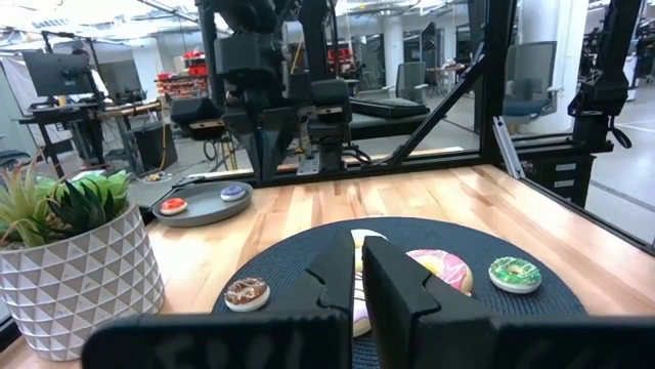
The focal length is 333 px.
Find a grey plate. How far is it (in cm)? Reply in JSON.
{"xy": [201, 204], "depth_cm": 68.1}
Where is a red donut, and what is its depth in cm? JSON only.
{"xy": [172, 204], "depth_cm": 65.8}
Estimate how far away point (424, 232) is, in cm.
49.7
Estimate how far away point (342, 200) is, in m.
0.649
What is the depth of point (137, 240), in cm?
35.5
